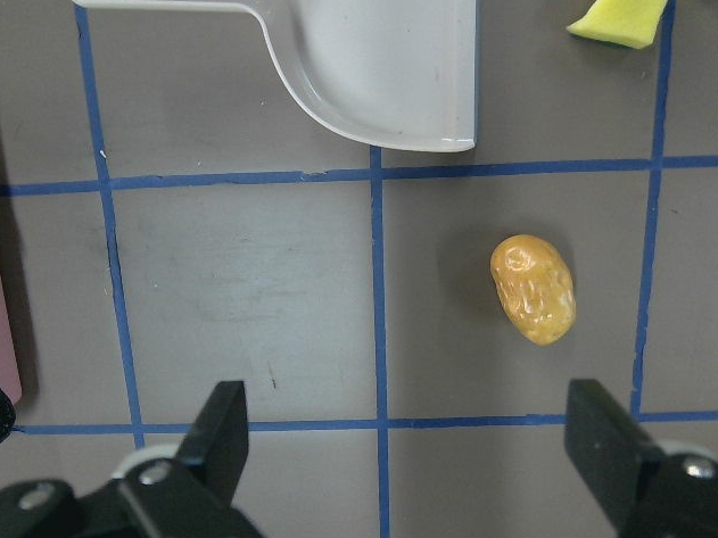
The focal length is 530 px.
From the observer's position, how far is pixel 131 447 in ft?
1.729

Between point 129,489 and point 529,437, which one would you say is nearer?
point 129,489

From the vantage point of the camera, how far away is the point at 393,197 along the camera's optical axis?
464mm

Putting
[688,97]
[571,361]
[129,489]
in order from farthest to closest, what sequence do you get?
[571,361] > [688,97] > [129,489]

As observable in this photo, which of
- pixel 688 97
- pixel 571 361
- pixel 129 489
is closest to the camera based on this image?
pixel 129 489

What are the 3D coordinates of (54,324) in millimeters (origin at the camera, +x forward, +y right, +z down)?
(501, -285, 52)

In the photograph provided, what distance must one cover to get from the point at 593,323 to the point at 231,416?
43.0cm

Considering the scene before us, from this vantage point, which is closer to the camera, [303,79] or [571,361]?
[303,79]

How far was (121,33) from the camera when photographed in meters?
0.443

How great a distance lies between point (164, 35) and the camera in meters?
0.442

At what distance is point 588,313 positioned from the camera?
18.93 inches

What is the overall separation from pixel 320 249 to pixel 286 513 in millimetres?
273

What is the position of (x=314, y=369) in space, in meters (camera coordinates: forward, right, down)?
(0.502, -0.042, 0.094)

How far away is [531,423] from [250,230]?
0.320m

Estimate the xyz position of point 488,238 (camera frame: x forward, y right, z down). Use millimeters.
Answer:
(469, 115, -27)

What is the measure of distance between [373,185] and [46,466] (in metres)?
0.428

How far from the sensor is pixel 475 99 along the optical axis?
0.442 meters

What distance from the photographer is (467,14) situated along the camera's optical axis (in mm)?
427

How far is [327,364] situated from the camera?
500mm

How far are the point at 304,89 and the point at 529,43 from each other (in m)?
0.188

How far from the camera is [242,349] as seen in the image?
50.0 centimetres

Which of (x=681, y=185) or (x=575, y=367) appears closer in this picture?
(x=681, y=185)

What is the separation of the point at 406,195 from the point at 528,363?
0.636ft
